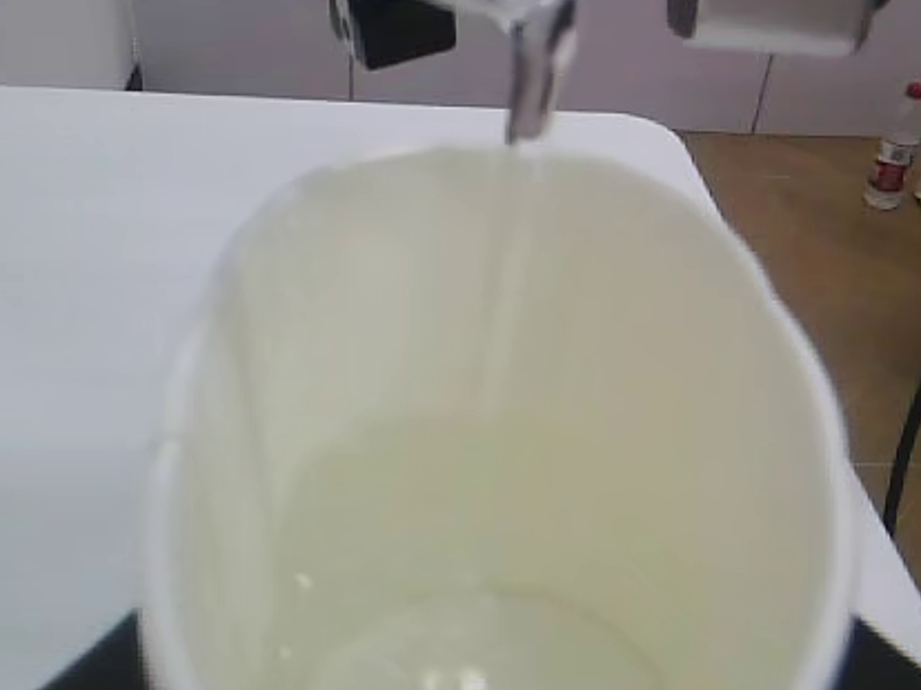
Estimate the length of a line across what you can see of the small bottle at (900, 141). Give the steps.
Actual size ≈ 26.2 cm
Endpoints: (879, 207), (920, 82)
Size in pixels = √((920 − 879)² + (207 − 82)²) = 132 px
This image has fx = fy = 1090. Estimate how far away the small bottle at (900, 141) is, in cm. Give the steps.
Depth = focal length × actual size ÷ size in pixels = 1090 × 26.2 ÷ 132 = 216.3 cm
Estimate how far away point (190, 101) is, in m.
0.50
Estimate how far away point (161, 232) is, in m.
0.40
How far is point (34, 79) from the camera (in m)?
1.44
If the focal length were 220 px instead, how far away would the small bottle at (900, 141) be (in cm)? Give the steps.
Depth = focal length × actual size ÷ size in pixels = 220 × 26.2 ÷ 132 = 43.7 cm
